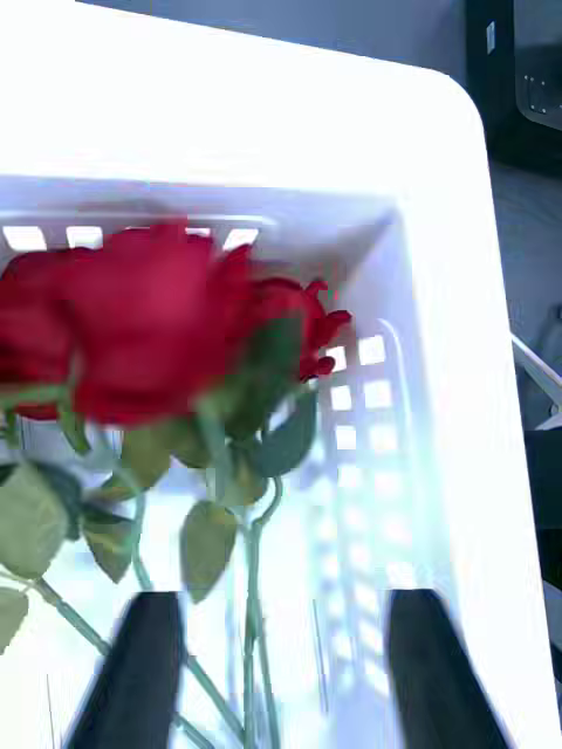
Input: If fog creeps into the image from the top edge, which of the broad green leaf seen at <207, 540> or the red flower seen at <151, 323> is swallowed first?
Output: the red flower
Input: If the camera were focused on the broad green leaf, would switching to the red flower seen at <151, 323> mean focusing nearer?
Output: yes
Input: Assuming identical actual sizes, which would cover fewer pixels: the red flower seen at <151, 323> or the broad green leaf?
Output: the broad green leaf
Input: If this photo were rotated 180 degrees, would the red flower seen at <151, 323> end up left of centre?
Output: no
